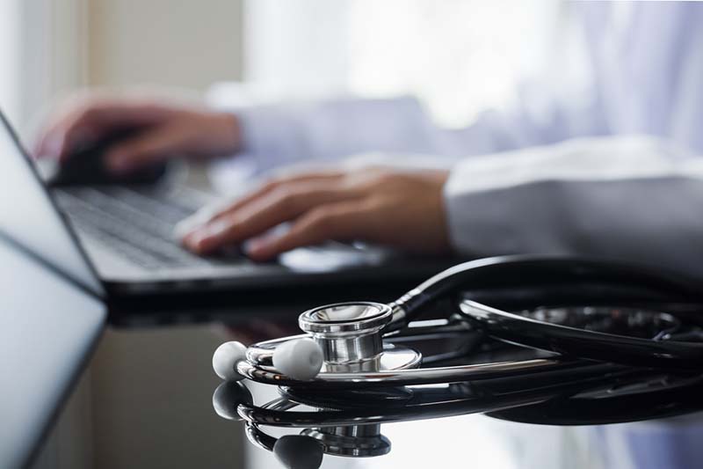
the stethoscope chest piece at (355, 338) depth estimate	18.5 inches.
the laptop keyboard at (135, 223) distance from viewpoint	32.9 inches.
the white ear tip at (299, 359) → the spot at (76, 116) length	32.8 inches.
